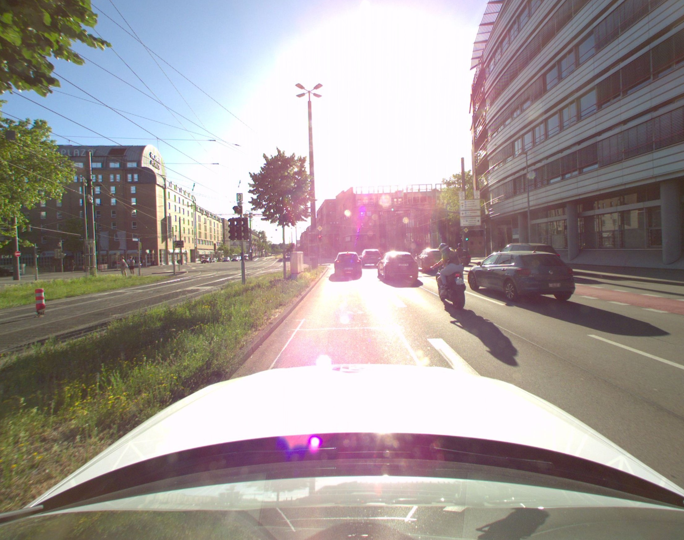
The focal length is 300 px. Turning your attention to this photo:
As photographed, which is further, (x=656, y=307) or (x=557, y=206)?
(x=557, y=206)

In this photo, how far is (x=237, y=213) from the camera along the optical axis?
48.0 feet

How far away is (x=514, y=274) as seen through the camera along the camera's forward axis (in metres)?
8.48

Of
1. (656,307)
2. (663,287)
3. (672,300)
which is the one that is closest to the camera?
(656,307)

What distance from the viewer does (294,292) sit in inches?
393

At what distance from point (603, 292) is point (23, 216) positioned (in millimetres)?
46408

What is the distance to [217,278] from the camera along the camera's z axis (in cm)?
2240

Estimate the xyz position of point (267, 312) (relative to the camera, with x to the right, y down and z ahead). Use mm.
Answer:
(-1758, 983, 7243)

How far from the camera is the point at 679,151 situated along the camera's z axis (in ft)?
40.7

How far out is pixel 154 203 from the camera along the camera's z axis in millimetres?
71418

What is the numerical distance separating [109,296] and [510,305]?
54.1 feet

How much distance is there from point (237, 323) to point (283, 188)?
8182mm

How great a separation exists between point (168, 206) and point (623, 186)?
8892 cm

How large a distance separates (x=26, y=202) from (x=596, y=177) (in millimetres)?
45888

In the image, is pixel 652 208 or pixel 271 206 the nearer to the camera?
pixel 271 206

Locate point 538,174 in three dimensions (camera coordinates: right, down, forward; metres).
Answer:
(15.11, -7.27, 22.23)

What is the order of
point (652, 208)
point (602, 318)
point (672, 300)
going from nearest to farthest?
point (602, 318)
point (672, 300)
point (652, 208)

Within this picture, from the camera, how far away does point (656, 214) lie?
1501cm

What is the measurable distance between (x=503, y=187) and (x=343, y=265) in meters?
19.3

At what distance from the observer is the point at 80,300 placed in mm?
13144

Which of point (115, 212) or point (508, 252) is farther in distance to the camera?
point (115, 212)

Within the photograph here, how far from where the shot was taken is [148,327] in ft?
20.9

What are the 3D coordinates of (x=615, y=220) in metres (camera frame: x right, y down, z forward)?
(16.47, -2.96, 17.39)
